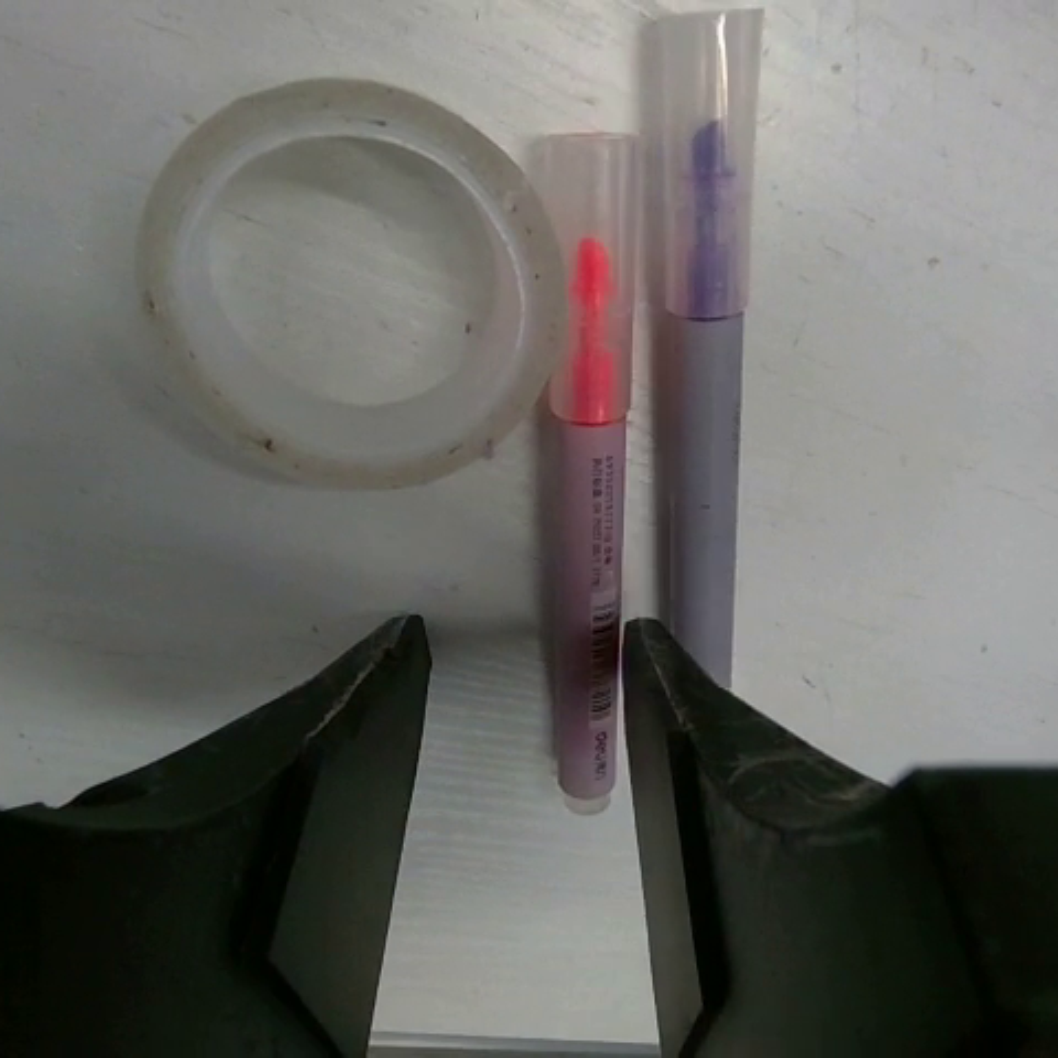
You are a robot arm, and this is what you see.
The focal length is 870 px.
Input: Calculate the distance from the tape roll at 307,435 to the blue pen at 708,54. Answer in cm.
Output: About 7.6 centimeters.
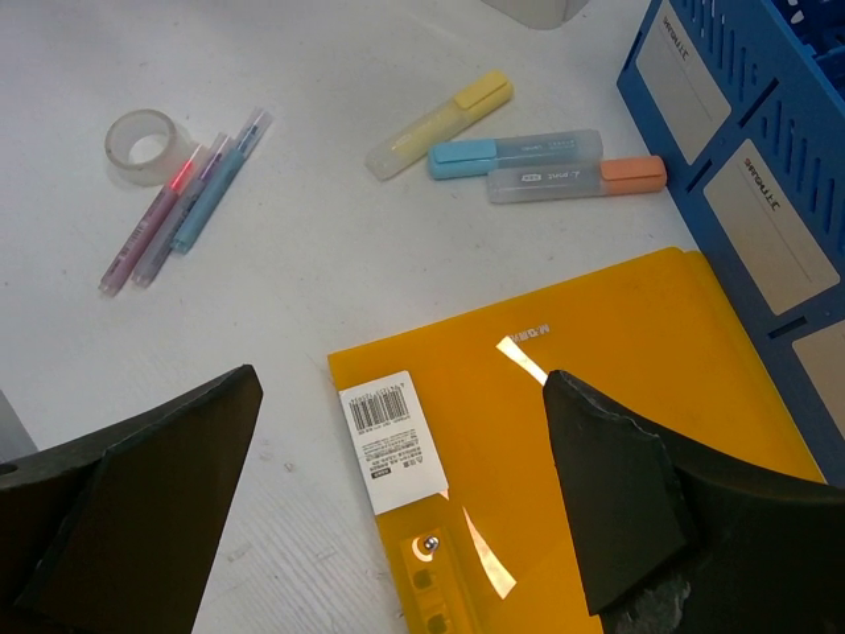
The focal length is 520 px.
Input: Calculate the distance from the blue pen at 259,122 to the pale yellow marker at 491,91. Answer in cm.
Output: About 16.8 centimeters.
